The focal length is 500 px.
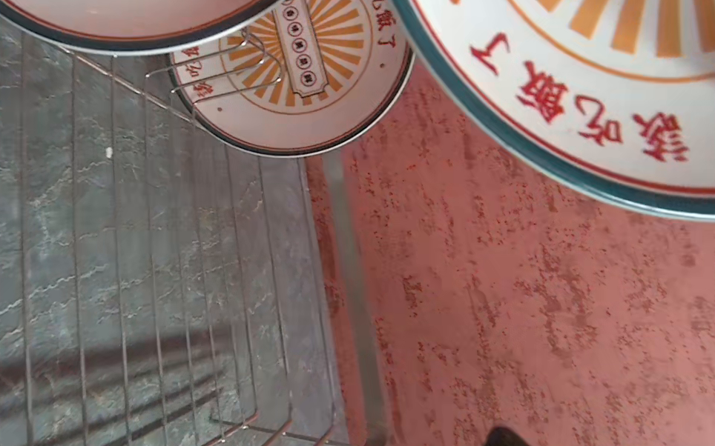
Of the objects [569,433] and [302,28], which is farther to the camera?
[569,433]

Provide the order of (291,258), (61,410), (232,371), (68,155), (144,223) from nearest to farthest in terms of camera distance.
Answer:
(61,410) < (68,155) < (144,223) < (232,371) < (291,258)

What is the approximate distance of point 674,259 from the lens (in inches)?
27.82

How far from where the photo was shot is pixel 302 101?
352 millimetres

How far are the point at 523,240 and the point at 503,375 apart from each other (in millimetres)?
166

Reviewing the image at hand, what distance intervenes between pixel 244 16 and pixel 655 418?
2.295ft

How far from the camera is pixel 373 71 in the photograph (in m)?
0.358

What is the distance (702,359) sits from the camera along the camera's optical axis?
69.7cm

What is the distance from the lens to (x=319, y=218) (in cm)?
79.2

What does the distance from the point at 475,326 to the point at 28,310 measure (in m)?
0.622

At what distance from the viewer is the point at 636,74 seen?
5.93 inches

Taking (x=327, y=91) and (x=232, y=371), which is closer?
(x=327, y=91)

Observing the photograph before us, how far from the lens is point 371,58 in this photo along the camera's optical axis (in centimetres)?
36.1

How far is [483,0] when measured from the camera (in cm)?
14.0

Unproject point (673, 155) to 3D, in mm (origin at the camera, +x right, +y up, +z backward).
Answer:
(76, 17, -147)

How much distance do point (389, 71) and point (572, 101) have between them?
22.5 centimetres

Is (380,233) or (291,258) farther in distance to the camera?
(380,233)

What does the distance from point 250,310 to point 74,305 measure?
223mm

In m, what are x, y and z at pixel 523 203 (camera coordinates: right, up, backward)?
(0.207, 0.029, -0.739)

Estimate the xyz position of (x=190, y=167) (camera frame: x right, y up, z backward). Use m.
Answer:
(-0.131, 0.041, -0.373)

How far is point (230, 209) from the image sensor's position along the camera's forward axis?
0.433 meters

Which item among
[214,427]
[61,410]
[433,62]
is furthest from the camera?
[214,427]

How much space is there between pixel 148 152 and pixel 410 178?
0.499 meters
